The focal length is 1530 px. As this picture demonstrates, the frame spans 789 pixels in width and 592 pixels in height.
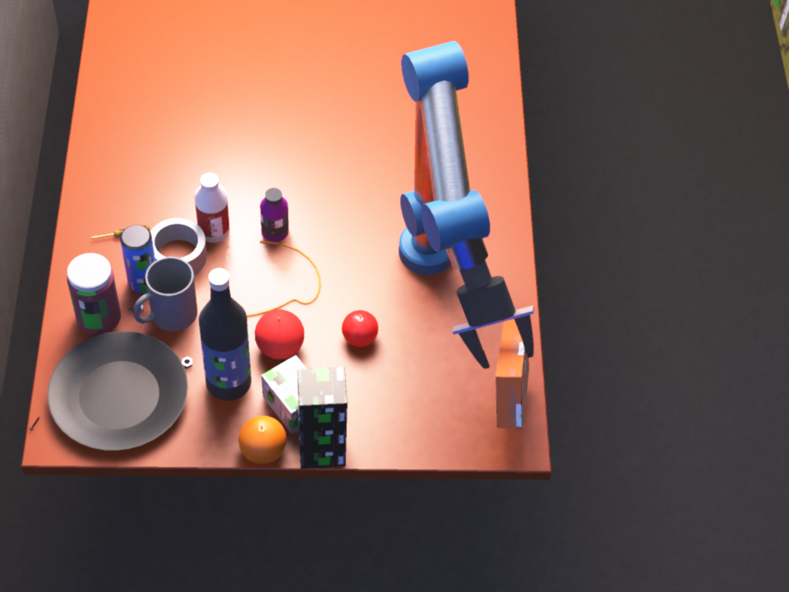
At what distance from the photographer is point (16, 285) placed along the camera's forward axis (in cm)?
371.3

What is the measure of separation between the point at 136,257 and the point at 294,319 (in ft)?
0.931

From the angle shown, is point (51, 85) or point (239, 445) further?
point (51, 85)

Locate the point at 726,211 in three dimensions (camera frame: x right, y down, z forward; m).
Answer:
(0.861, -0.218, 3.967)

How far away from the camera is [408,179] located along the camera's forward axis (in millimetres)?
2814

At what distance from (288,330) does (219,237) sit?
27.5cm

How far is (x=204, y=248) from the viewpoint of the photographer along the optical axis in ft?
8.711

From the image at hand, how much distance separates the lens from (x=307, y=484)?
136.52 inches

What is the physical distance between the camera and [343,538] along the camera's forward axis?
3.395 metres

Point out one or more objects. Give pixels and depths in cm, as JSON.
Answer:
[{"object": "bottle", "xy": [224, 341], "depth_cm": 238.4}, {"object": "plate", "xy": [117, 390], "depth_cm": 252.9}]

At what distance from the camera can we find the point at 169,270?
259.0 cm

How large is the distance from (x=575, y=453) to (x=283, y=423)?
120.5cm

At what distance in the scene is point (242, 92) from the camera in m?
2.920

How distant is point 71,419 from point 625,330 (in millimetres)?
1669

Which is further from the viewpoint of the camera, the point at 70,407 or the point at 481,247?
the point at 70,407

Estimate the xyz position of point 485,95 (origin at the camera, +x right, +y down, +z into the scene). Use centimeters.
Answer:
(17.4, -38.4, 294.0)

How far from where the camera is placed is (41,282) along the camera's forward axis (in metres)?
3.755

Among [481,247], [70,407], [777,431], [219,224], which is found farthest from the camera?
[777,431]
